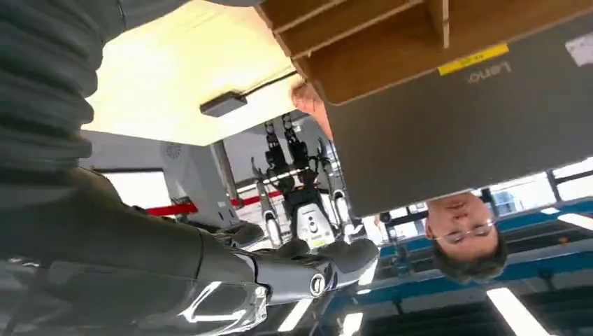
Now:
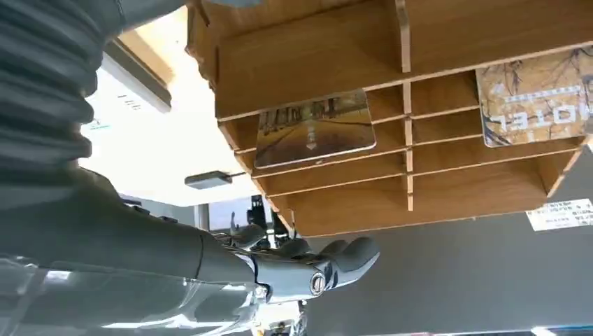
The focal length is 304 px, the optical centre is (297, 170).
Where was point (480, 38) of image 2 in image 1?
out of view
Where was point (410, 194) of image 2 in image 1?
[445, 22]
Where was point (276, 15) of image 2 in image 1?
out of view
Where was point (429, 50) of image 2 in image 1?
out of view
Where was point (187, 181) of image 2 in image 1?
[202, 109]
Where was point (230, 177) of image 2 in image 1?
[244, 97]
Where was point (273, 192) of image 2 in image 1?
[300, 50]
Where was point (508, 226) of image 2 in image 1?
[547, 67]
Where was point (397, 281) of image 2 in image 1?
[435, 147]
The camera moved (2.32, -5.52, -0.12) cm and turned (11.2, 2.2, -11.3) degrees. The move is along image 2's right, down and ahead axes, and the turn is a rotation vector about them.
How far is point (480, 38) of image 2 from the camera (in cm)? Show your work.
Same point in image 1: out of view, so can't triangulate
Depth ~ 13.6 cm
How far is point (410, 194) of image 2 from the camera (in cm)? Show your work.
Same point in image 1: (445, 22)
Lens distortion: small
Corrected for the turn = (445, 22) rotated by (-11.2, -2.2, 11.3) degrees = (441, 119)
Shift in y = 119 - 194 = -75 px
Pixels from centre = 119 - 170 = -51 px
Depth = (focal length * move down - pixels from centre * move ahead) / shift = (304 * (-5.52) - (-51) * (-0.12)) / (-75) = (-1678.08 - 6.12) / (-75) = -1684.2 / (-75) = 22.5 cm
